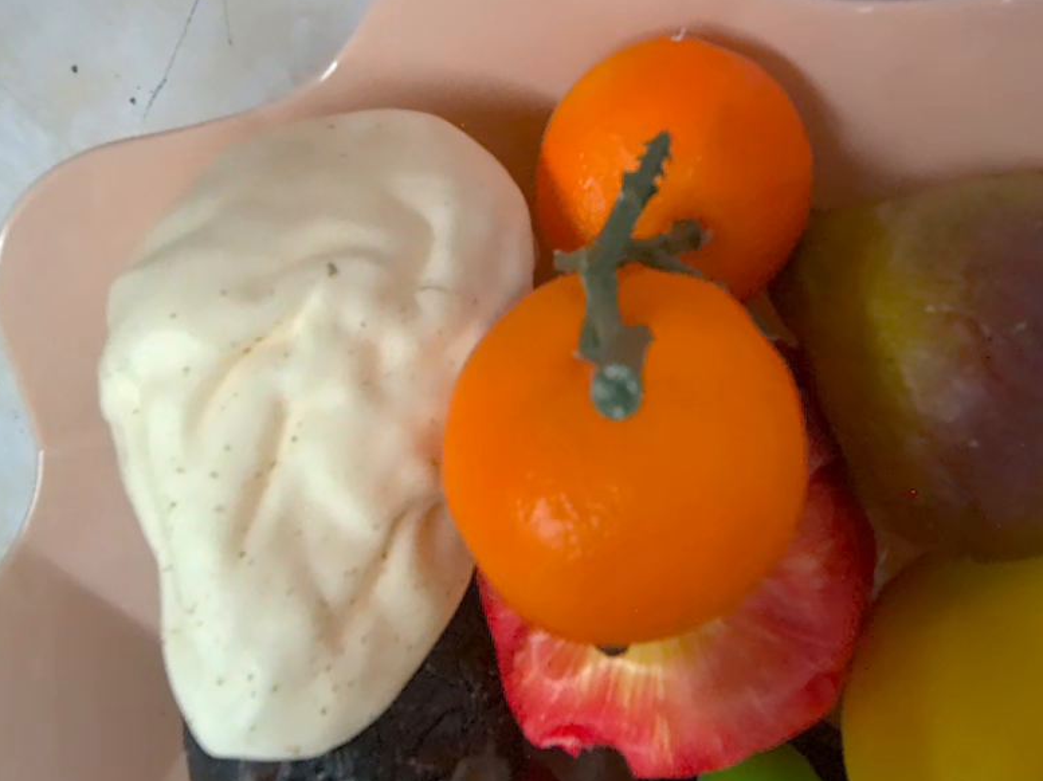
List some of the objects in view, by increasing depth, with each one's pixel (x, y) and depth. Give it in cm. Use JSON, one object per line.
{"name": "cream-colored fake food", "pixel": [286, 349], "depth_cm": 11.3}
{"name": "red apple", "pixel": [717, 695], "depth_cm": 12.9}

